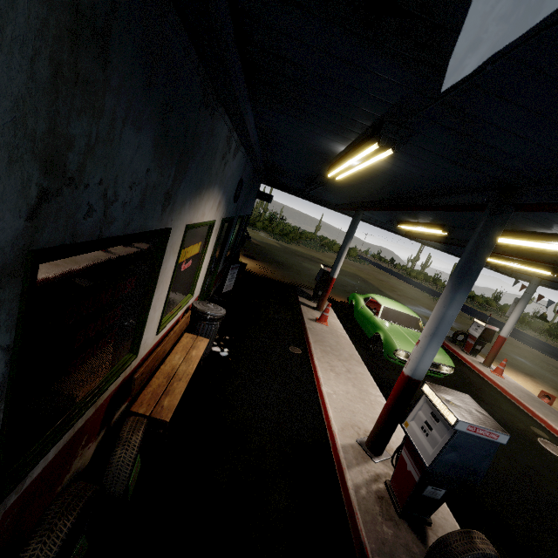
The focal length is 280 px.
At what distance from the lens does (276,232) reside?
48000mm

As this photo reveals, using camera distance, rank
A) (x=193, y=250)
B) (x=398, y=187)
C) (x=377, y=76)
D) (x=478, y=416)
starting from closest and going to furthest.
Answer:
1. (x=377, y=76)
2. (x=478, y=416)
3. (x=193, y=250)
4. (x=398, y=187)

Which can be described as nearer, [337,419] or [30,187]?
[30,187]

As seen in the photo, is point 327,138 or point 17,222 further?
point 327,138

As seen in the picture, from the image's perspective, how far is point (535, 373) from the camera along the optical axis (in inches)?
532

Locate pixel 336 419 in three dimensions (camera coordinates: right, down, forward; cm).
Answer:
(96, 237, 470)

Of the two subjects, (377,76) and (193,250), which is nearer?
(377,76)

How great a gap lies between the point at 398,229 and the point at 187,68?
13081mm

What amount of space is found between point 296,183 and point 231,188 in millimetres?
5553

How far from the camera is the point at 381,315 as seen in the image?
917 cm

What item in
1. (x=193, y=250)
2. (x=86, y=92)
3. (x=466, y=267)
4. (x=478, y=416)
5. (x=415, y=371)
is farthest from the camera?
(x=193, y=250)

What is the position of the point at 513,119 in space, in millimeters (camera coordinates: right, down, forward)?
(1760, -1192, 2090)

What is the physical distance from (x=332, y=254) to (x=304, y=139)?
44621 millimetres

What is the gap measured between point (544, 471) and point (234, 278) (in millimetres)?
8735

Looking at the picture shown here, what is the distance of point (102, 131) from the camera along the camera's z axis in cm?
146

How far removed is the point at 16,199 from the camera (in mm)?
1105

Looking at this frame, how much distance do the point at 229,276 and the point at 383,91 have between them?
22.9 feet

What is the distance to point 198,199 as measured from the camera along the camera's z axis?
363 centimetres

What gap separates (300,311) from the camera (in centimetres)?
985

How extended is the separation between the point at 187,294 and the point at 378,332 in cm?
579

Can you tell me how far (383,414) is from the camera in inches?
163

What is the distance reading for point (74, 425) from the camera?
2311 millimetres

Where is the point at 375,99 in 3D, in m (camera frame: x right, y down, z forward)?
(0.87, -1.63, 2.53)
